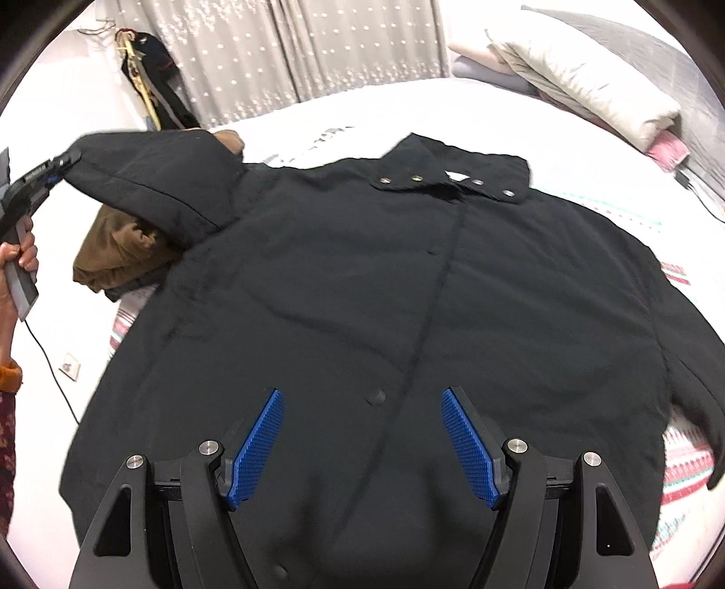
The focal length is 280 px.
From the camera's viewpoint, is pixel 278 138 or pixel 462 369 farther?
pixel 278 138

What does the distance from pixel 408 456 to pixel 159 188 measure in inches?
16.30

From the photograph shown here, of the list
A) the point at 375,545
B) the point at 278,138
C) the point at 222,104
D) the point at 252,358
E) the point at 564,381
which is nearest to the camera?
the point at 375,545

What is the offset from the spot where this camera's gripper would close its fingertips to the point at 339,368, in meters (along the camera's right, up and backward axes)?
(-0.021, -0.006, -0.099)

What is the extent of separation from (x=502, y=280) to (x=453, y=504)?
21.0 centimetres

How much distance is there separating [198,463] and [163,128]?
2286 mm

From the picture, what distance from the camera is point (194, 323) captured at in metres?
0.277

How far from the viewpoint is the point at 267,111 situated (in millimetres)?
1618

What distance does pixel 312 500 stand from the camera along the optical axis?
171mm

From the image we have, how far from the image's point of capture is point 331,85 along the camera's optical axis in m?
1.574

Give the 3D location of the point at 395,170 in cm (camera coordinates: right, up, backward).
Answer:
(4.8, 21.8, -37.1)

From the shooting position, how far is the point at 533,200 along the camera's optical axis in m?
0.309

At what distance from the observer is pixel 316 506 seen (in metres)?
0.168

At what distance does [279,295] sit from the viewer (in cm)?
28.0

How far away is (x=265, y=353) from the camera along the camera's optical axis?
0.809 ft

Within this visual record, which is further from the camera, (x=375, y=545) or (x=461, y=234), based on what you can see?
(x=461, y=234)

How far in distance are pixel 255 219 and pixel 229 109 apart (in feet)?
6.691

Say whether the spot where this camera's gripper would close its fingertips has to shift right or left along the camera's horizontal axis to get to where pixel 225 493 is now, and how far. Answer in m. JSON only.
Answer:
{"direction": "left", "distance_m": 0.038}

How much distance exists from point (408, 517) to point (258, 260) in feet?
0.980

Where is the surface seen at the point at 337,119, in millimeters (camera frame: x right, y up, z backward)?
(-75, 595, -682)

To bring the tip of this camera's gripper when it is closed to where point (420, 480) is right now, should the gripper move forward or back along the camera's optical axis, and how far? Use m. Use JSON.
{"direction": "forward", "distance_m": 0.042}

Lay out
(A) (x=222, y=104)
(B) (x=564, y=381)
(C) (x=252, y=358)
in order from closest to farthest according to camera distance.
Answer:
(B) (x=564, y=381)
(C) (x=252, y=358)
(A) (x=222, y=104)

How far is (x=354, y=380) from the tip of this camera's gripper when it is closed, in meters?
0.092

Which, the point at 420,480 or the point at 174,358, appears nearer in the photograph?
the point at 420,480

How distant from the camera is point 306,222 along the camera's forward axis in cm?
32.9

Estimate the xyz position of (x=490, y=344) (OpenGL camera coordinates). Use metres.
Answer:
(0.109, -0.023, -0.221)

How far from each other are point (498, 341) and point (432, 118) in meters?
0.668
